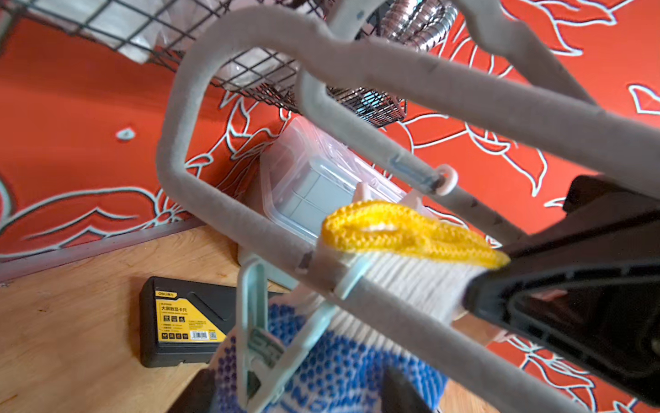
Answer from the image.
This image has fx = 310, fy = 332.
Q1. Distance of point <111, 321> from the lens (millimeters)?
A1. Close to 284 mm.

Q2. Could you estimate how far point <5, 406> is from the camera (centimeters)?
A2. Estimated at 19.4 cm.

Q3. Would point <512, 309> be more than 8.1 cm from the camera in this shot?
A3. yes

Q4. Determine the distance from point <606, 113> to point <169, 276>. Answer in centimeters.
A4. Around 41.2 cm, point to point.

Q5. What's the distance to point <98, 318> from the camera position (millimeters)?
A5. I'd say 277 mm.

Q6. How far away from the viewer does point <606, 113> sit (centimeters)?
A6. About 7.2 cm from the camera.

